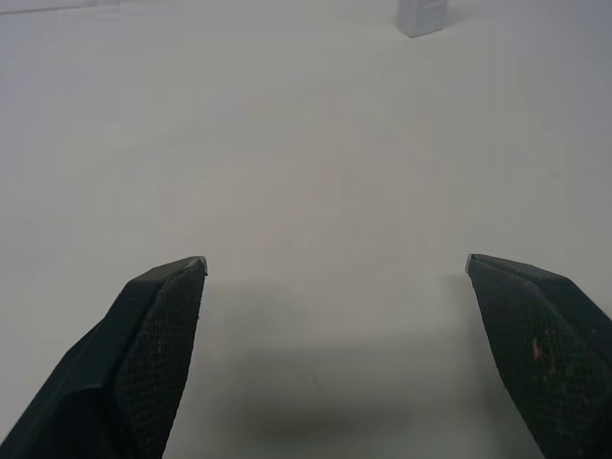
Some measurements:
is the camera less than 20 centimetres away from the spot at pixel (371, 391) Answer: Yes.
is the camera less than 44 centimetres away from the coupler at (423, 15) Answer: Yes.
is the camera less than 5.6 centimetres away from the spot at pixel (289, 346) Answer: No.
is the camera less than 10 centimetres away from the spot at pixel (182, 293) Answer: Yes.
is the camera less than 6.2 centimetres away from the spot at pixel (307, 312) Answer: No.
is the camera less than 20 centimetres away from the spot at pixel (379, 272) Answer: Yes.
camera to the spot at pixel (168, 387) distance pls Answer: Around 7.3 centimetres.
